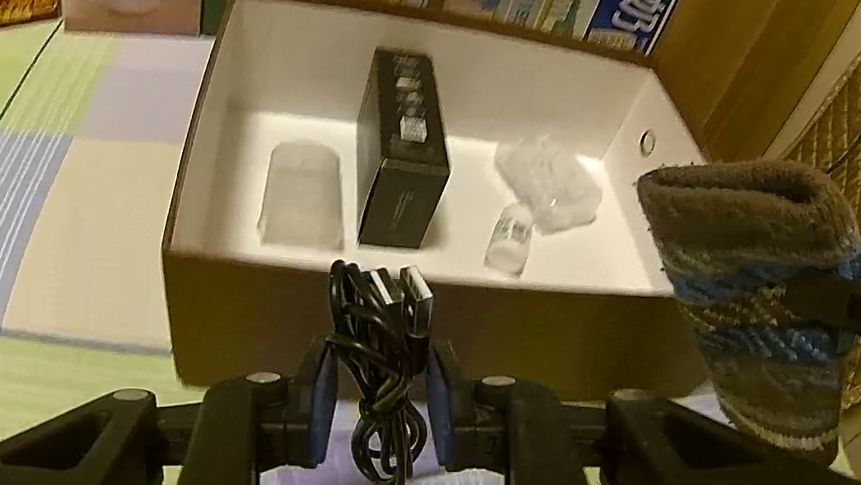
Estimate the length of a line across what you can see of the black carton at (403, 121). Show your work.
Actual size ≈ 14.5 cm
Endpoints: (403, 51), (403, 248)
Size in pixels = 248 − 51 = 197 px
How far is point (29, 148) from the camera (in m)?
0.405
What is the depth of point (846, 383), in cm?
68.2
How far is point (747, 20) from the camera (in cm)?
76.1
